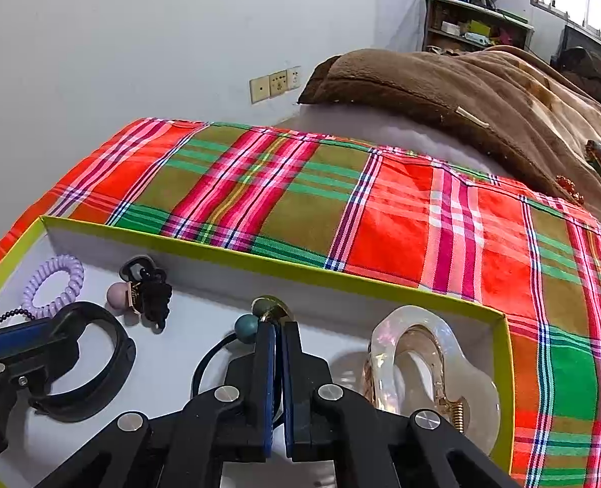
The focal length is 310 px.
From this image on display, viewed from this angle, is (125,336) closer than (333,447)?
No

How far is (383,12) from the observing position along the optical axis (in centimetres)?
123.1

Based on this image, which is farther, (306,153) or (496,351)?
(306,153)

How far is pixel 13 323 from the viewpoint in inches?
5.16

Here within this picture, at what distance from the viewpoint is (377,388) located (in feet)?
0.298

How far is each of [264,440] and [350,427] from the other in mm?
21

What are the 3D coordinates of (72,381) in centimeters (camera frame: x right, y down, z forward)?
(-11.5, 7.0, 11.4)

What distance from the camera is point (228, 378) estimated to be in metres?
0.086

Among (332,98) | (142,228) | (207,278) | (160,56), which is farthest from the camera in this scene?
(160,56)

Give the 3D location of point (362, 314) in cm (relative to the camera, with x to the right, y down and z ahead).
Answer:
(2.7, 3.0, 12.8)

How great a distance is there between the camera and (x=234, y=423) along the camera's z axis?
2.70 inches

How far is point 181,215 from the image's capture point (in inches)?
7.61

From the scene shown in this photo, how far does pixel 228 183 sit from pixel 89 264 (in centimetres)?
11.0

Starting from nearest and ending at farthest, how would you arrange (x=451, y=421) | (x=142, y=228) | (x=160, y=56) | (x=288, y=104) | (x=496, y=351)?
(x=451, y=421) < (x=496, y=351) < (x=142, y=228) < (x=160, y=56) < (x=288, y=104)

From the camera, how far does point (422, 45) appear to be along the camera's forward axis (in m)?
1.673

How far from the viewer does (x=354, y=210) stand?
0.611 ft

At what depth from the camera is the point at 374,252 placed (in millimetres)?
166

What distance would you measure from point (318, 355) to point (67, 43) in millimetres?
808

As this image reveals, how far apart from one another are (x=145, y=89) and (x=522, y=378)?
0.917 m

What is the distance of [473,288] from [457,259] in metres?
0.020

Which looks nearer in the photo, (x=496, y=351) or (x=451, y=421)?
(x=451, y=421)

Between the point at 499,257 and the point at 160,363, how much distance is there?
8.01 inches

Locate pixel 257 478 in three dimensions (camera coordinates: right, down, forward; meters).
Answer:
(-0.015, 0.091, 0.094)
